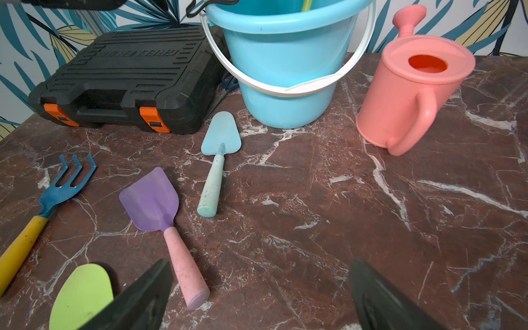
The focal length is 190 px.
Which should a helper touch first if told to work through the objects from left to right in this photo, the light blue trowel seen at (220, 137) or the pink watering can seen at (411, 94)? the light blue trowel
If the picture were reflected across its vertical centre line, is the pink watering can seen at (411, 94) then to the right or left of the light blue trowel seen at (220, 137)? left
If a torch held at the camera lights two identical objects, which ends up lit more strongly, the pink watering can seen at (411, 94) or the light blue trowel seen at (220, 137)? the pink watering can
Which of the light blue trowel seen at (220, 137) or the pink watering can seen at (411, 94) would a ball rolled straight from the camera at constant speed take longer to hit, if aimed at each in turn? the light blue trowel
